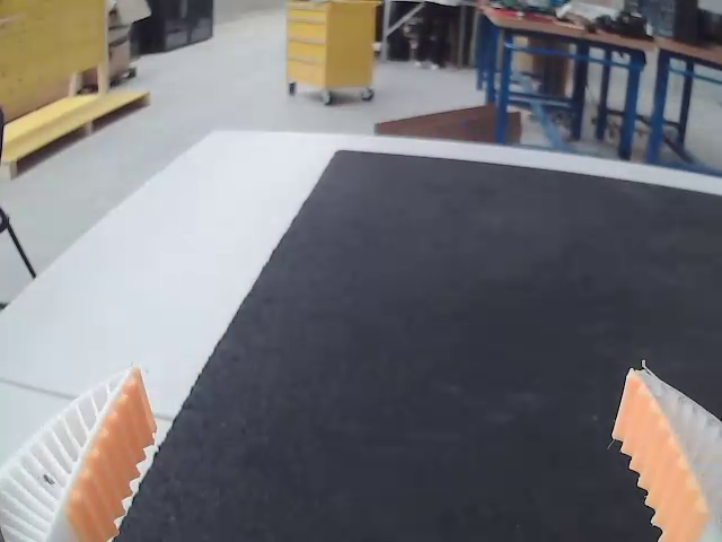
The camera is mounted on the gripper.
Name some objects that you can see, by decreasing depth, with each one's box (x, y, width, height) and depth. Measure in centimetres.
black cabinet: [138, 0, 75, 53]; 653.7 cm
yellow drawer cabinet: [287, 0, 90, 105]; 410.3 cm
blue workbench: [476, 7, 178, 152]; 407.3 cm
yellow wooden bench: [0, 91, 149, 87]; 327.6 cm
brown wooden board: [375, 105, 147, 40]; 284.1 cm
blue workbench: [645, 38, 77, 137]; 257.0 cm
black mat: [121, 152, 601, 390]; 48.2 cm

